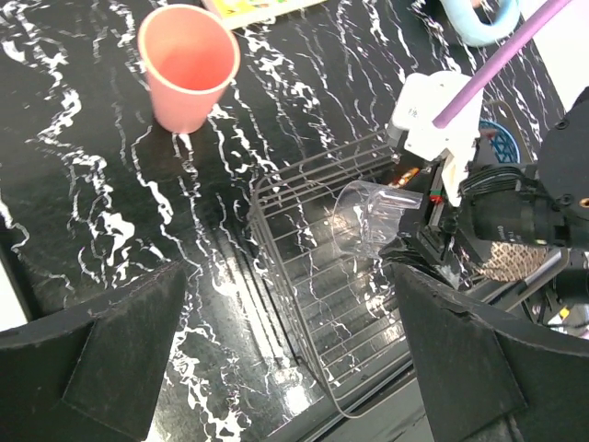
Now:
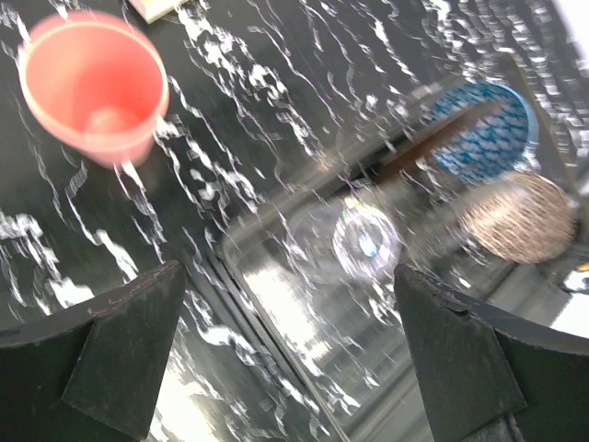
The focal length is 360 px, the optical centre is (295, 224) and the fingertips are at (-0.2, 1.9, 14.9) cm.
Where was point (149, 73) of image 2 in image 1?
[226, 55]
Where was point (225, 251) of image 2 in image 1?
[247, 217]
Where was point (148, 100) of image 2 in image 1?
[216, 76]
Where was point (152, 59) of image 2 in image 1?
[231, 46]
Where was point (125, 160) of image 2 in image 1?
[183, 128]
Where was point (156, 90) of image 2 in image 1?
[227, 69]
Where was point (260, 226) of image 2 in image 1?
[280, 205]
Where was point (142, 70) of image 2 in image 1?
[219, 52]
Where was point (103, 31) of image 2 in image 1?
[202, 19]
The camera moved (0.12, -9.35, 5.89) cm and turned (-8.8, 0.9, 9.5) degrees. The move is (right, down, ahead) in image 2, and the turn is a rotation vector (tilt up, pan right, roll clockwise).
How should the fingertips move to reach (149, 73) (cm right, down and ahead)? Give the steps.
Same point in image 1: (226, 55)
Lens distortion: small
Without the rotation = (226, 55) rotated by (8.8, -0.9, -9.5) degrees = (179, -3)
Parallax in y = -3 - 73 = -76 px
Pixels from centre = -3 - 224 = -227 px
Depth = (focal length * move down - pixels from centre * move ahead) / parallax = (360 * (-9.35) - (-227) * 5.89) / (-76) = (-3366 - (-1337.03)) / (-76) = -2028.97 / (-76) = 26.7 cm
Right of the camera ~ -11.0 cm
Down from the camera ~ -11.3 cm
From the fingertips = (right, down, depth) - fingertips = (-11.0, -11.3, 26.7) - (-0.2, 1.9, 14.9) = (-10.8, -13.2, 11.8) cm
Between the fingers? no
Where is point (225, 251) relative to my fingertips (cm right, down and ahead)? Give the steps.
Same point in image 1: (247, 217)
Lens distortion: small
Without the rotation = (247, 217) rotated by (8.8, -0.9, -9.5) degrees = (235, 170)
Parallax in y = 170 - 251 = -81 px
Pixels from centre = 170 - 224 = -54 px
Depth = (focal length * move down - pixels from centre * move ahead) / parallax = (360 * (-9.35) - (-54) * 5.89) / (-81) = (-3366 - (-318.06)) / (-81) = -3047.94 / (-81) = 37.6 cm
Right of the camera = (x - centre x) * depth / focal length = (225 - 295) * 37.6 / 360 = -7.3 cm
Down from the camera = (y - centre y) * depth / focal length = (251 - 224) * 37.6 / 360 = 2.8 cm
From the fingertips = (right, down, depth) - fingertips = (-7.3, 2.8, 37.6) - (-0.2, 1.9, 14.9) = (-7.1, 0.9, 22.7) cm
Between the fingers? no
